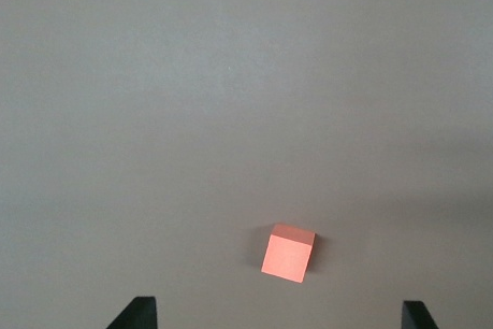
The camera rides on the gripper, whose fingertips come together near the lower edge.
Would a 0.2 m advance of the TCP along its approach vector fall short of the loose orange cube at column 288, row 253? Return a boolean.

true

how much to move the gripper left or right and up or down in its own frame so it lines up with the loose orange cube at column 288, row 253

left 0.016 m and down 0.103 m

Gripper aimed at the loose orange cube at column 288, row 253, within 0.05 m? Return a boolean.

false

